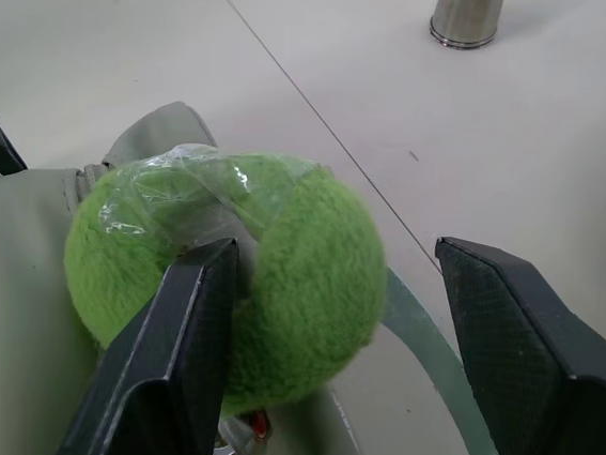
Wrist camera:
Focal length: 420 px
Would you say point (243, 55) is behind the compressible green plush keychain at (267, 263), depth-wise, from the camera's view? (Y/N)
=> Y
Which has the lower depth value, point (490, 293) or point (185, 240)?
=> point (490, 293)
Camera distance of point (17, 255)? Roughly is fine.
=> roughly 107 mm
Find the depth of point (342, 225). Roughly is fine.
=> roughly 89 mm
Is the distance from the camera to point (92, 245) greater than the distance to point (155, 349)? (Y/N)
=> Y
